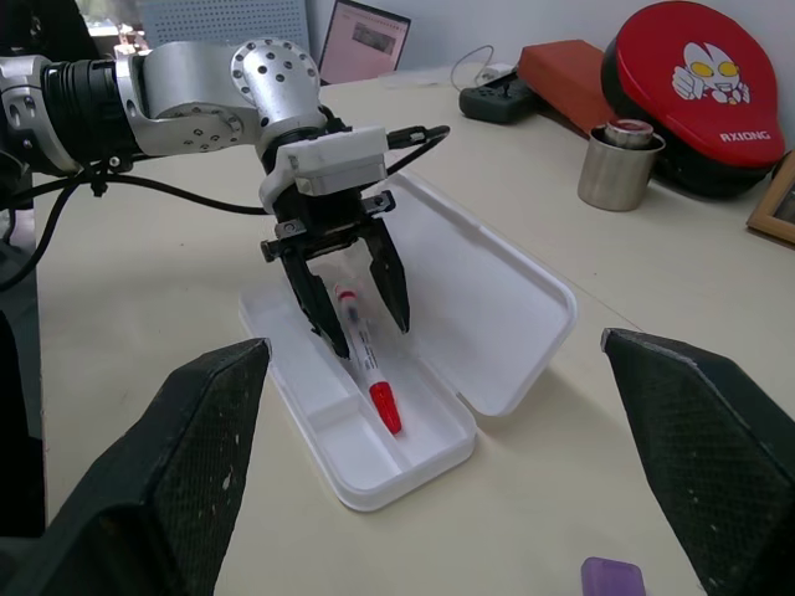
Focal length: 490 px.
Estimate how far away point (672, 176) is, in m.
0.58
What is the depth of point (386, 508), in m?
0.27
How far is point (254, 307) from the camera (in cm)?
38.4
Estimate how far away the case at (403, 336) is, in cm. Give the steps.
Actual size ≈ 17.3 cm
Edges: (295, 421), (515, 251)
Apparent size = sqrt((515 - 295)^2 + (421 - 251)^2) = 278 px
Distance = focal length * actual size / apparent size = 490 * 17.3 / 278 = 30.5 cm
